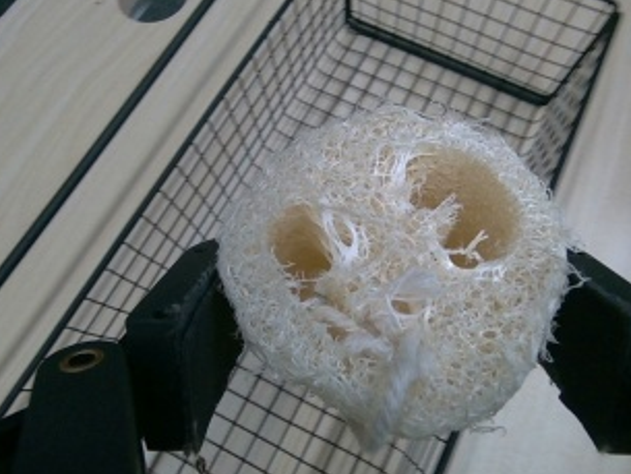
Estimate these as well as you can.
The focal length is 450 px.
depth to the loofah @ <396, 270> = 6.3 cm.
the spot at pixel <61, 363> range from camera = 6.6 cm.
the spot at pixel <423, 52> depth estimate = 28.9 cm.
